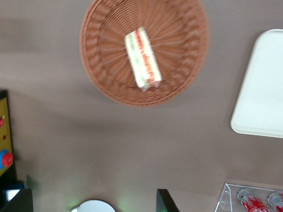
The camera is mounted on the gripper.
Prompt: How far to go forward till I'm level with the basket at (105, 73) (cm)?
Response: 42.1 cm.

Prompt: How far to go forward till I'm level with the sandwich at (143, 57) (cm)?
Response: 33.0 cm.

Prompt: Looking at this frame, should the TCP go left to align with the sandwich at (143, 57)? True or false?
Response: False.

